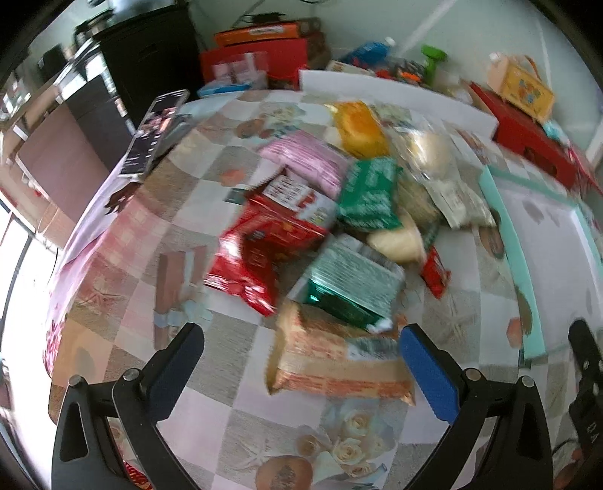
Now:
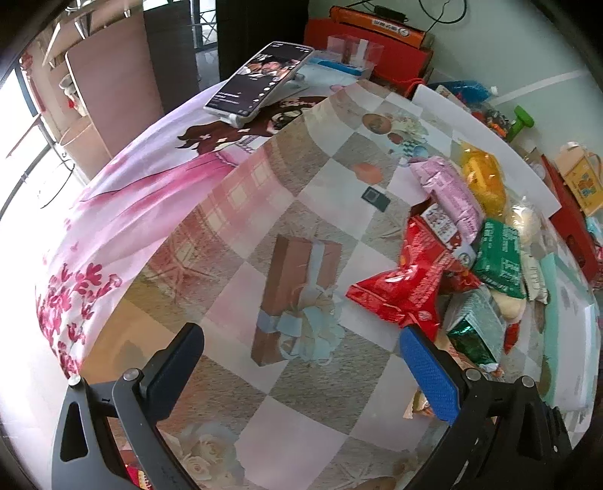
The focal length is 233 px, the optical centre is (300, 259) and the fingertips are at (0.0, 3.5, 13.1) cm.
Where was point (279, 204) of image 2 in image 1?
[158, 232]
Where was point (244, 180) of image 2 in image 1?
[127, 225]
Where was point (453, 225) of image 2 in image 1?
[306, 187]
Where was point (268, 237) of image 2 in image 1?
[153, 258]
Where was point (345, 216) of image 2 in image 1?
[209, 222]
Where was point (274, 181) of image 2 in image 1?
[152, 217]
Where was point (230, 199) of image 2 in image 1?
[120, 241]
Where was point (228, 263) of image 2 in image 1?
[129, 284]
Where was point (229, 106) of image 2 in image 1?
[133, 168]
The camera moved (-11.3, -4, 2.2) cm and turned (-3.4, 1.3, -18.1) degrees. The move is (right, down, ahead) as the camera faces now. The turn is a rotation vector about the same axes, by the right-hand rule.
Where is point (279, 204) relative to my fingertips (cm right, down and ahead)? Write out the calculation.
In image 1: (158, 232)
Lens distortion: too large to triangulate
Estimated depth ≈ 17.2 cm
Right of the camera = (x − centre x) × depth ÷ focal length = (279 − 300) × 17.2 ÷ 233 = -1.6 cm
Down from the camera = (y − centre y) × depth ÷ focal length = (204 − 259) × 17.2 ÷ 233 = -4.1 cm
Offset = (right, down, depth) − fingertips = (-1.6, -4.1, 17.2) − (0.0, 3.5, 13.1) = (-1.6, -7.6, 4.1) cm
Between the fingers? no
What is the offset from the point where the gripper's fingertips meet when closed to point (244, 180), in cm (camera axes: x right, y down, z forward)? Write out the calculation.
In image 1: (127, 225)
Lens distortion: too large to triangulate
Estimated depth ≈ 14.7 cm
Right of the camera ≈ -3.8 cm
Down from the camera ≈ -5.3 cm
Offset = (right, down, depth) − fingertips = (-3.8, -5.3, 14.7) − (0.0, 3.5, 13.1) = (-3.8, -8.8, 1.6) cm
Between the fingers? no
